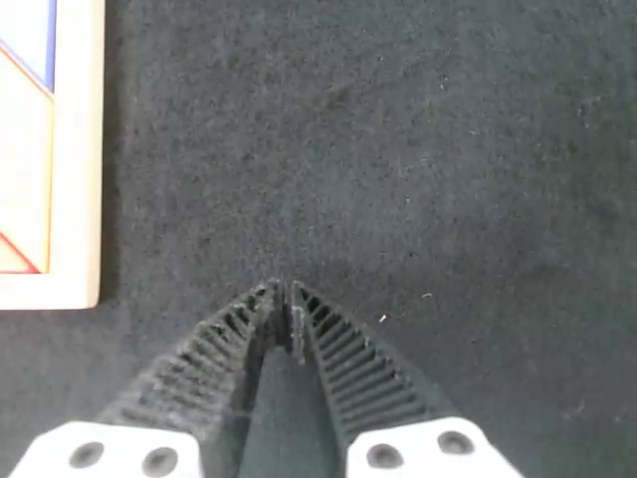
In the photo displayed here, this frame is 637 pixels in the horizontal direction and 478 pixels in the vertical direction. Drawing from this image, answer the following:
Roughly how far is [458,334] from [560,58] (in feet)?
0.31

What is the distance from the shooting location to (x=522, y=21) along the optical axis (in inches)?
5.70

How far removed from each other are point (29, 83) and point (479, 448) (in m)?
0.15

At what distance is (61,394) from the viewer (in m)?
0.13

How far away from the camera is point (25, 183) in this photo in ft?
0.42

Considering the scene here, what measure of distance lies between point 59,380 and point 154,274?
1.57 inches

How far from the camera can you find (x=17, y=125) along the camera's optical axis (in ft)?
0.43

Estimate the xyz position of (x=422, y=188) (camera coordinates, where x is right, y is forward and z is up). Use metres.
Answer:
(0.034, 0.139, 0.013)

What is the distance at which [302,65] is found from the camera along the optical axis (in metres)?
0.14

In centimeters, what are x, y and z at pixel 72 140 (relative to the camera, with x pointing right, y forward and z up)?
(-7.0, 13.2, 2.6)

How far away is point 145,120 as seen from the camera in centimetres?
13.6

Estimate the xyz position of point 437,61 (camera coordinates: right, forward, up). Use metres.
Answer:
(0.039, 0.142, 0.053)

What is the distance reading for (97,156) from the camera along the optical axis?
13.4cm

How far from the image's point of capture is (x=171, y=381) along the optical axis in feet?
0.29

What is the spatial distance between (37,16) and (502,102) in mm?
144

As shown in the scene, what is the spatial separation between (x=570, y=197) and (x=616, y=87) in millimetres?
40

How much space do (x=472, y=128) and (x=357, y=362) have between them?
0.09 metres

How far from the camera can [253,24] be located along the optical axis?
140 millimetres
